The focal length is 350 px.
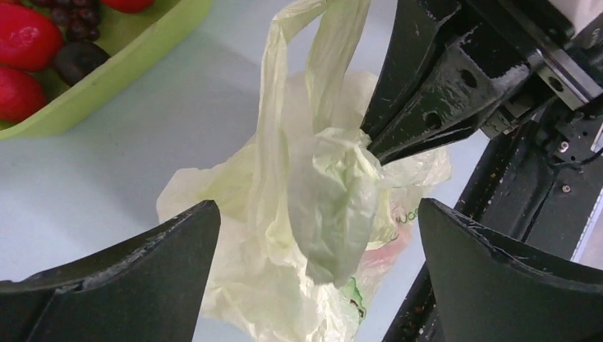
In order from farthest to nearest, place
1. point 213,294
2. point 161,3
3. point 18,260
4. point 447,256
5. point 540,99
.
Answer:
1. point 161,3
2. point 18,260
3. point 213,294
4. point 540,99
5. point 447,256

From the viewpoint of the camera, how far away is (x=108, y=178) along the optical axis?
451 millimetres

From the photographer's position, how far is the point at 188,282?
118 millimetres

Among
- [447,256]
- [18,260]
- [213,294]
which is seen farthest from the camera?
[18,260]

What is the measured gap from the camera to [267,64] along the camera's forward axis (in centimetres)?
17.2

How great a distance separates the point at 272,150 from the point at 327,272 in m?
0.070

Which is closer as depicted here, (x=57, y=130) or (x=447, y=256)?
(x=447, y=256)

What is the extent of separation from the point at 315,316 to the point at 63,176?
1.263ft

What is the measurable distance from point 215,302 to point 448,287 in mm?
196

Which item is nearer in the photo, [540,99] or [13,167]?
[540,99]

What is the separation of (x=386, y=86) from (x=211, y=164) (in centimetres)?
33.3

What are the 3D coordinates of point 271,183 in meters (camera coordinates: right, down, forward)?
(-0.017, 0.007, 0.201)

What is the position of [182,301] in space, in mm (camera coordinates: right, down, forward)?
(-37, 41, 113)

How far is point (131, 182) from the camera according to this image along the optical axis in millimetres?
449

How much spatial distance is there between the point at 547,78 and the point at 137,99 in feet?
1.541

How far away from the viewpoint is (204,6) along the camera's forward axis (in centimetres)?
46.5

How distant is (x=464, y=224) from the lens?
110mm

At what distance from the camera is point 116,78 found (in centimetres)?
42.8

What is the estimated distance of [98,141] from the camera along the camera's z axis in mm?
460

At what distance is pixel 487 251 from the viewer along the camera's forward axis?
8.7cm

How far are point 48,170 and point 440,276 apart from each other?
49.3 centimetres

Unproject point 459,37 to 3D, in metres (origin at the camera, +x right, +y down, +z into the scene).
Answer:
(0.050, -0.042, 0.108)
